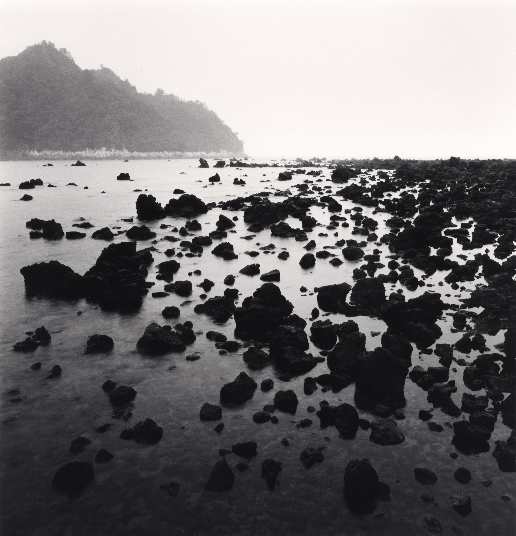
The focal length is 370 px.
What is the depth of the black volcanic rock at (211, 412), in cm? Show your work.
Edges: (199, 412), (221, 412)
Physical size: about 32.6 cm
Apparent size = 221 - 199 = 22 px
Distance = focal length * physical size / apparent size = 370 * 32.6 / 22 = 548.3 cm
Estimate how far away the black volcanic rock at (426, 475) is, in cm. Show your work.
Edges: (414, 476), (436, 476)
Physical size: about 25.5 cm
Apparent size = 436 - 414 = 22 px
Distance = focal length * physical size / apparent size = 370 * 25.5 / 22 = 428.9 cm
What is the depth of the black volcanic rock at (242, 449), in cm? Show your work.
Edges: (231, 449), (256, 449)
Physical size: about 31.9 cm
Apparent size = 256 - 231 = 25 px
Distance = focal length * physical size / apparent size = 370 * 31.9 / 25 = 472.1 cm
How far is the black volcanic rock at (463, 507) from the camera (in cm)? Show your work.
Edges: (453, 509), (470, 497)
Physical size: about 21.7 cm
Apparent size = sqrt((470 - 453)^2 + (509 - 497)^2) = 21 px
Distance = focal length * physical size / apparent size = 370 * 21.7 / 21 = 382.3 cm
